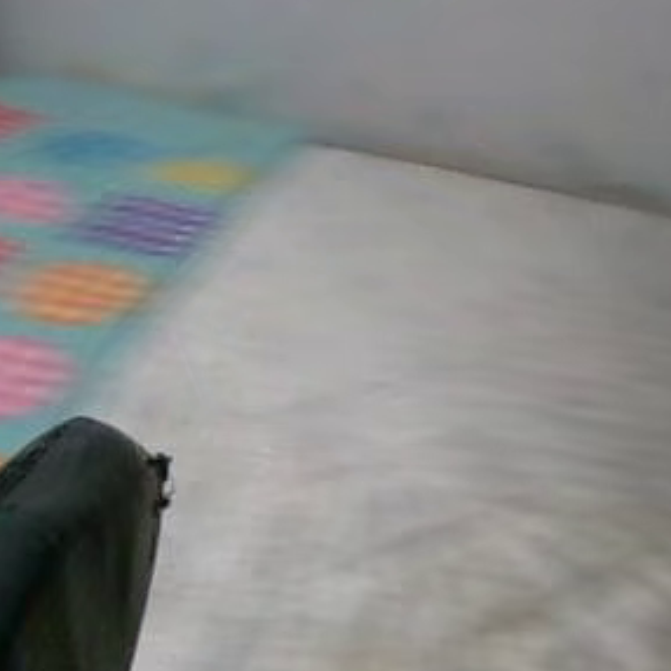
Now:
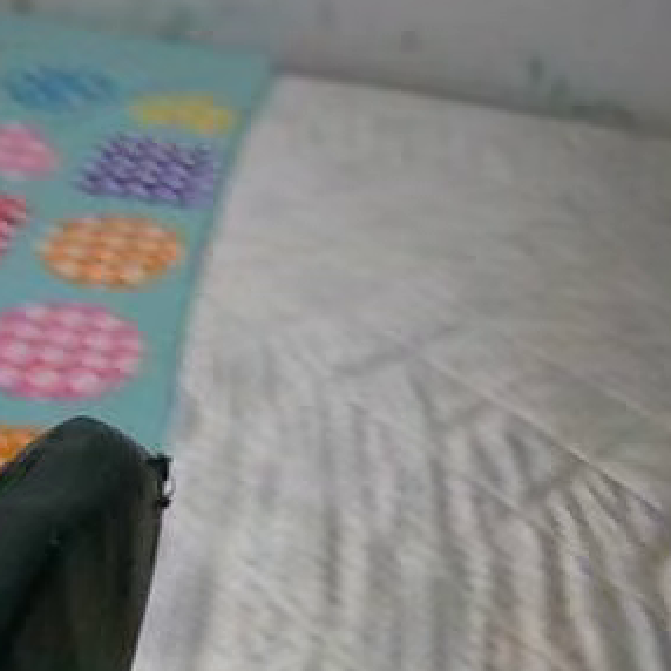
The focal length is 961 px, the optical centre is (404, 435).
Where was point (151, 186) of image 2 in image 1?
[143, 238]
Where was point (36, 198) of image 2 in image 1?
[28, 242]
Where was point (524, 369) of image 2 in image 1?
[442, 428]
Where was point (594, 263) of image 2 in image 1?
[562, 334]
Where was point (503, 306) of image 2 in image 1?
[445, 367]
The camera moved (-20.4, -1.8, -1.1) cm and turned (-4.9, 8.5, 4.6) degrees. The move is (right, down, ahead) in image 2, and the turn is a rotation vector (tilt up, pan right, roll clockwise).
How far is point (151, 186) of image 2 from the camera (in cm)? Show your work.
Same point in image 1: (143, 238)
Lens distortion: small
With the camera's turn undone = (143, 238) rotated by (4.9, -8.5, -4.6) degrees = (-45, 166)
Parallax in x = -45 - 151 = -196 px
Pixels from centre = -45 - 404 = -449 px
Depth = (focal length · move right - pixels from centre · move ahead) / parallax = (961 · (-20.4) - (-449) · (-1.1)) / (-196) = (-19604.4 - 493.9) / (-196) = -20098.3 / (-196) = 102.5 cm
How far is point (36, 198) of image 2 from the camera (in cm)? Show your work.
Same point in image 1: (28, 242)
Lens distortion: small
With the camera's turn undone = (28, 242) rotated by (4.9, -8.5, -4.6) degrees = (-178, 177)
Parallax in x = -178 - 36 = -214 px
Pixels from centre = -178 - 404 = -582 px
Depth = (focal length · move right - pixels from centre · move ahead) / parallax = (961 · (-20.4) - (-582) · (-1.1)) / (-214) = (-19604.4 - 640.2) / (-214) = -20244.6 / (-214) = 94.6 cm
